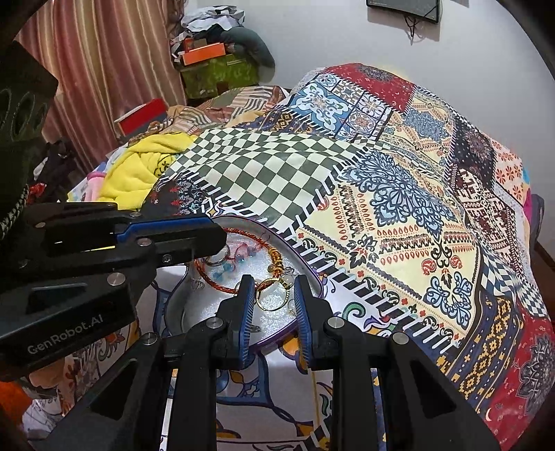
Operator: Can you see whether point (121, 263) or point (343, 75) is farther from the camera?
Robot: The more distant is point (343, 75).
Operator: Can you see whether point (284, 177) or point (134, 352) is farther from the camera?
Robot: The more distant is point (284, 177).
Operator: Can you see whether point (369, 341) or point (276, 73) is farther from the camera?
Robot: The more distant is point (276, 73).
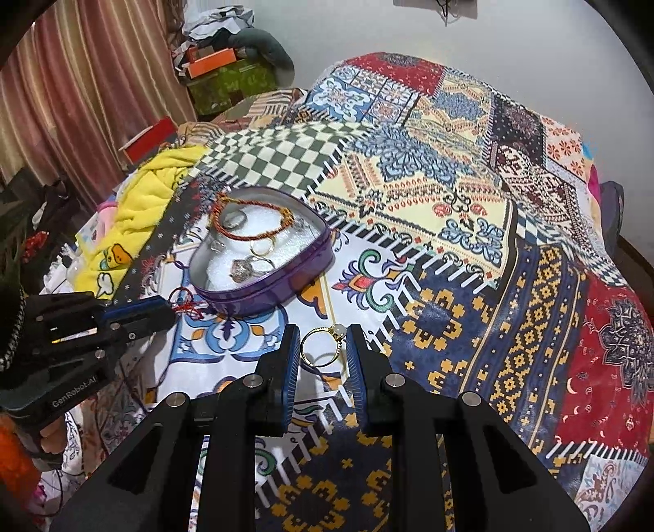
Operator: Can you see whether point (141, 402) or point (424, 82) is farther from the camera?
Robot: The more distant is point (424, 82).
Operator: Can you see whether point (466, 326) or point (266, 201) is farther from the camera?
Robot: The more distant is point (266, 201).
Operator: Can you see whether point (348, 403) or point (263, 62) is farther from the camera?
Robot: The more distant is point (263, 62).
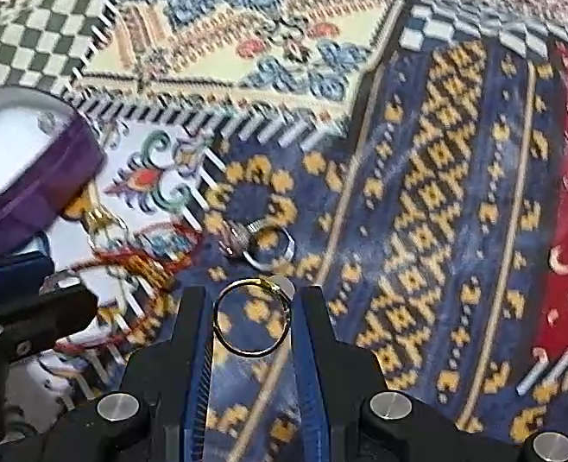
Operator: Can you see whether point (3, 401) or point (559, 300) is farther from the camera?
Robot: The more distant is point (559, 300).
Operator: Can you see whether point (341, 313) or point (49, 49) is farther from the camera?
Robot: The more distant is point (49, 49).
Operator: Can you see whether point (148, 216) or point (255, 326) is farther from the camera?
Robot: The more distant is point (148, 216).
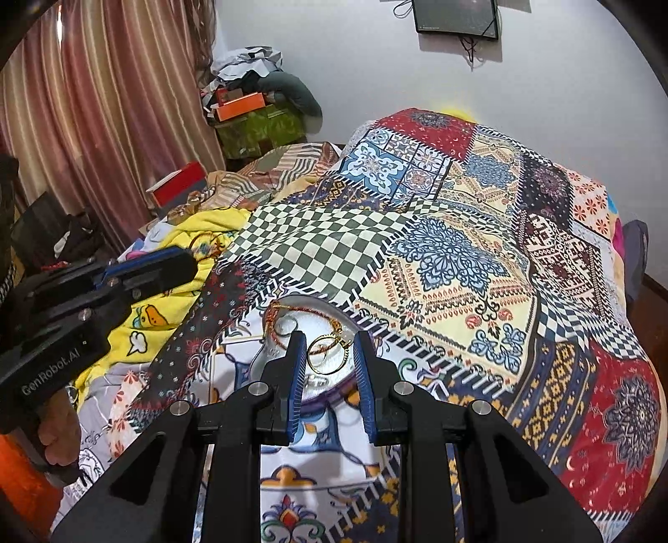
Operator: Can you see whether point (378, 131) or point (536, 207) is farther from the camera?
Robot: The more distant is point (378, 131).
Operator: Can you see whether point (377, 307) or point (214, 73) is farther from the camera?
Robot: The more distant is point (214, 73).
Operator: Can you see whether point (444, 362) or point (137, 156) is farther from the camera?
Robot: The more distant is point (137, 156).
